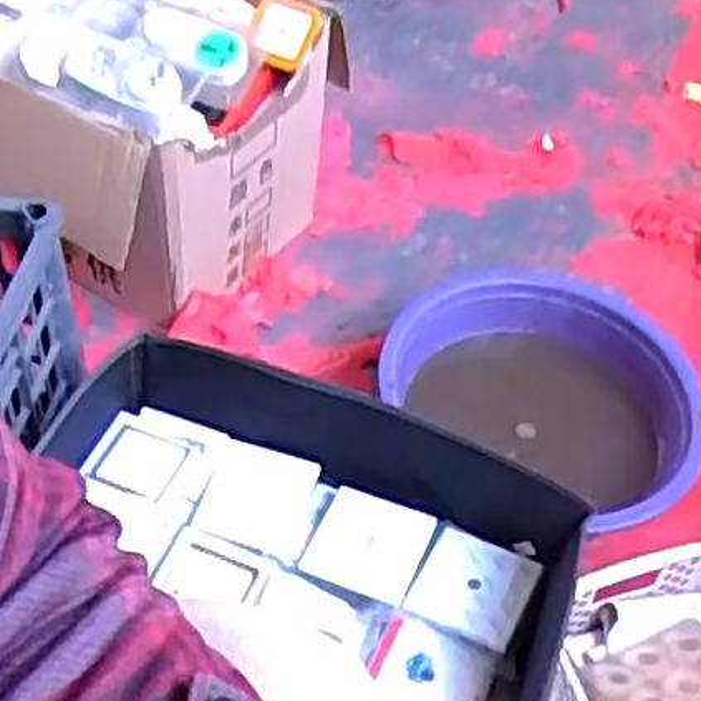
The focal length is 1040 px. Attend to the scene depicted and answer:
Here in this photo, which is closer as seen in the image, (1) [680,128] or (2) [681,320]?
(2) [681,320]

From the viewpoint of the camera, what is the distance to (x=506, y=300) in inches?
41.82

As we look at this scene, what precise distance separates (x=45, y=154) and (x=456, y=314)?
433 mm

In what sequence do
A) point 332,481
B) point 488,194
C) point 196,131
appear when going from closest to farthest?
1. point 332,481
2. point 196,131
3. point 488,194

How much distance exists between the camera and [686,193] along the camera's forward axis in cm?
131.7

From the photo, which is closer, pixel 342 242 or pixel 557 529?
pixel 557 529

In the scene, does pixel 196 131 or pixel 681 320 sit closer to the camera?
pixel 196 131

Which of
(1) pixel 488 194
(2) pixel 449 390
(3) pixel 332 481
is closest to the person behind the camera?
(3) pixel 332 481

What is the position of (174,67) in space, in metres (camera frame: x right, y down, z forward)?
(-0.164, -0.263, 0.967)

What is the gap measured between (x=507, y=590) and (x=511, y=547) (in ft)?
0.132

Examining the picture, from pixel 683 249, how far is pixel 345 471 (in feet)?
1.948

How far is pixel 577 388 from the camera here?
1.070 m

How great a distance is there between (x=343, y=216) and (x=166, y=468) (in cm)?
52.0

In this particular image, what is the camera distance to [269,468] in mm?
905

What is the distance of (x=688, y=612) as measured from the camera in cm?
90.9

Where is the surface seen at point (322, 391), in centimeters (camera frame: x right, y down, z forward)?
(-2.3, 3.4, 83.7)

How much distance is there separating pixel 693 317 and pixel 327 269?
1.350ft

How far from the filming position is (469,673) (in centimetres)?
78.4

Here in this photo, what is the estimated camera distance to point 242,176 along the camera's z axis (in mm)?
1056

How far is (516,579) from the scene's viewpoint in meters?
0.838

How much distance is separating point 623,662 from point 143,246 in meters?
0.564

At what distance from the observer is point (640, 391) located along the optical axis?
1.022 meters

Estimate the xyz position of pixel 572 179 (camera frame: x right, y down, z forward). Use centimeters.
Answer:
(27.6, -21.3, 134.7)
